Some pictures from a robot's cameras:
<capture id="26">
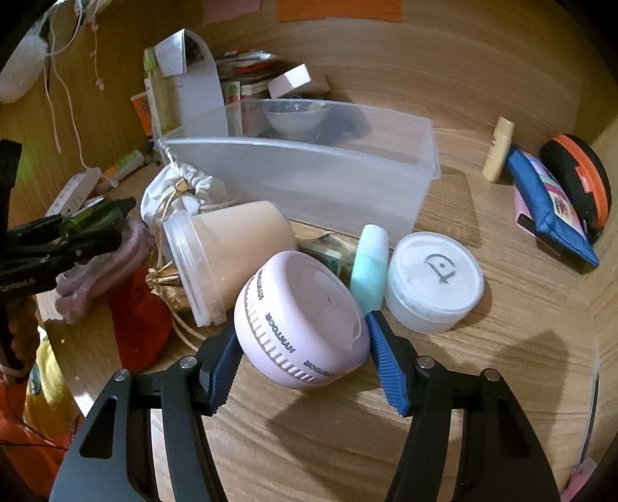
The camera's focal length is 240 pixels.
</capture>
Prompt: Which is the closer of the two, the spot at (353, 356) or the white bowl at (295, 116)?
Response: spot at (353, 356)

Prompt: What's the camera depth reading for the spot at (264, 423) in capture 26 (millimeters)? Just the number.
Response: 101

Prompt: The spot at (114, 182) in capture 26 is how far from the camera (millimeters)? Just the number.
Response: 290

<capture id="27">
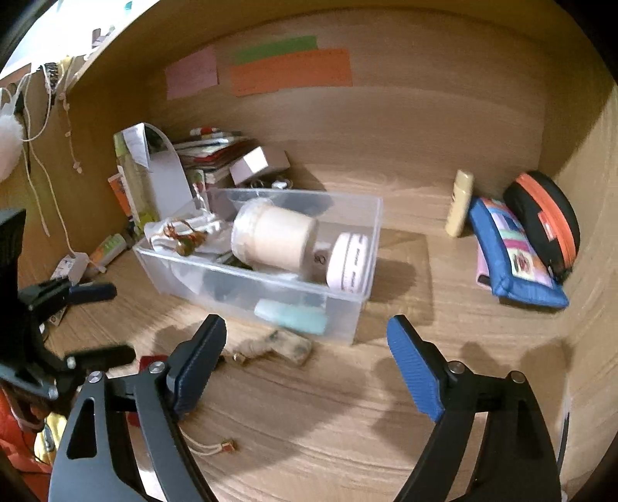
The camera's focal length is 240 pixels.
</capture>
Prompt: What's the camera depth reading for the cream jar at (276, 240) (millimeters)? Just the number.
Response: 205

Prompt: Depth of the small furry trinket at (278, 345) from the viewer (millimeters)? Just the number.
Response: 197

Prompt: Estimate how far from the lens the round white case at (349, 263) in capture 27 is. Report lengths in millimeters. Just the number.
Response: 206

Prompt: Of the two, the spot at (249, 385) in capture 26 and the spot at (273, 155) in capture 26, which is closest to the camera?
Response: spot at (249, 385) in capture 26

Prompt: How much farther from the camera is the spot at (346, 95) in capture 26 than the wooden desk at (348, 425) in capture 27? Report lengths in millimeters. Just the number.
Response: 176

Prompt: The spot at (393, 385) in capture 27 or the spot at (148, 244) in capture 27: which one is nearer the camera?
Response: spot at (393, 385) in capture 27

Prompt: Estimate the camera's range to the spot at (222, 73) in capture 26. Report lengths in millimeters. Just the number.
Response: 251

